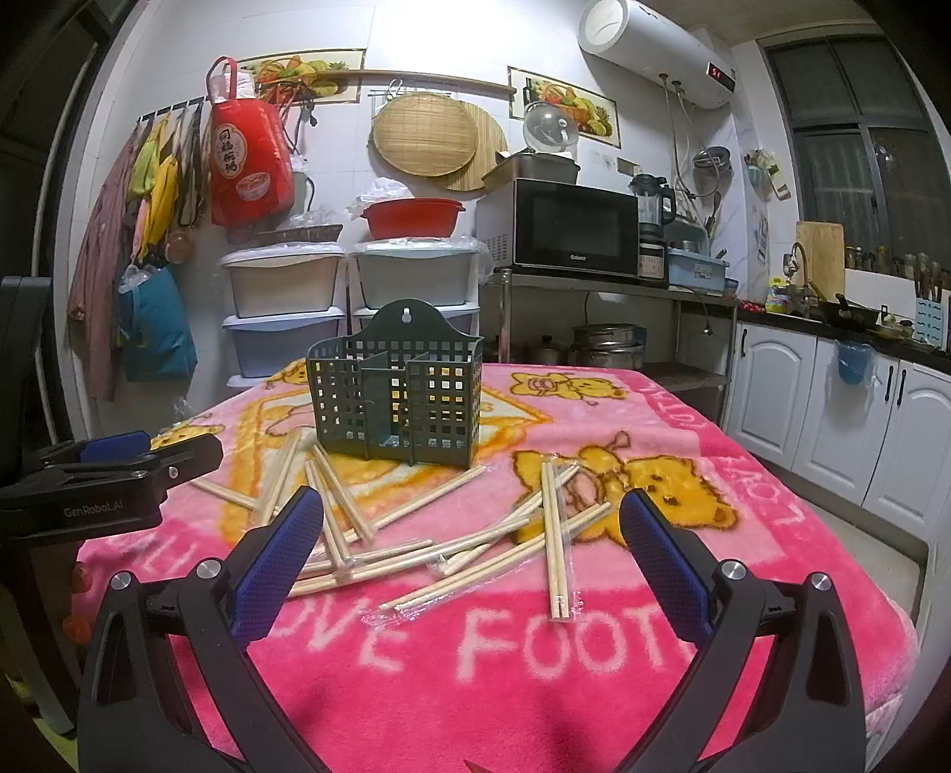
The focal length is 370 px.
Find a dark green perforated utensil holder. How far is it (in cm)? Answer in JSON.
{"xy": [394, 390], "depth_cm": 36.0}
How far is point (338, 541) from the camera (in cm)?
21.1
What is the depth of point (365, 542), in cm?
22.8
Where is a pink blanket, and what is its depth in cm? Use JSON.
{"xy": [487, 682], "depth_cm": 13.5}
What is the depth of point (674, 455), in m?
0.370
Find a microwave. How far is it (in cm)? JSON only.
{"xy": [536, 226], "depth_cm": 94.5}
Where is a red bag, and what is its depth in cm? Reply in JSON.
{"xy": [252, 184], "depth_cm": 79.5}
